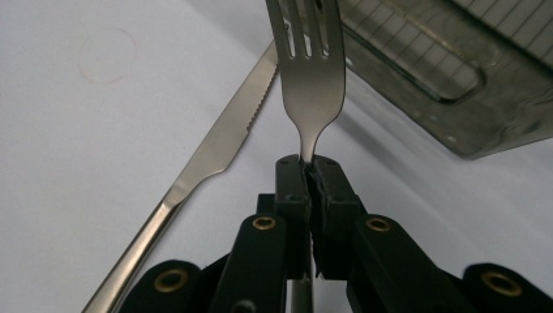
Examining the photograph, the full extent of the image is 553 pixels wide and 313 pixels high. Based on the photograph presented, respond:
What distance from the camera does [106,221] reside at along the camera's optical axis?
0.159 metres

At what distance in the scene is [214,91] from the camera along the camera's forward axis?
170mm

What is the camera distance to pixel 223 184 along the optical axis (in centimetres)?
15.9

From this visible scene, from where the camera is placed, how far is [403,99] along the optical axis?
0.158 metres

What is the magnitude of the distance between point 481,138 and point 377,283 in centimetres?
13.5

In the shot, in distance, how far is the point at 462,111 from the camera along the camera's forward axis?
0.513ft

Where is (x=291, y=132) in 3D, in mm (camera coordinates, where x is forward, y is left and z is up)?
(162, -9, 14)

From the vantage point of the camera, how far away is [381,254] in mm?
60

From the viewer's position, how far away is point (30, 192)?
0.165 metres

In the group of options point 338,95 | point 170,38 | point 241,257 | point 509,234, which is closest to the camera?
point 241,257

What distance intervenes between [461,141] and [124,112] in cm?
19.4

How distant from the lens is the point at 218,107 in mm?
168

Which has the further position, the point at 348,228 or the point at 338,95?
the point at 338,95

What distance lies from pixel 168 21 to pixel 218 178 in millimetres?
107

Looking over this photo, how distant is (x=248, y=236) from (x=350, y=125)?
115 millimetres

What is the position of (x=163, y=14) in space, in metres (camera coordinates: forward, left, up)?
(0.182, 0.072, 0.092)

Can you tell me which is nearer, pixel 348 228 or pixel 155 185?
pixel 348 228

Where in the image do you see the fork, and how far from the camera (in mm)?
(307,72), 96 mm
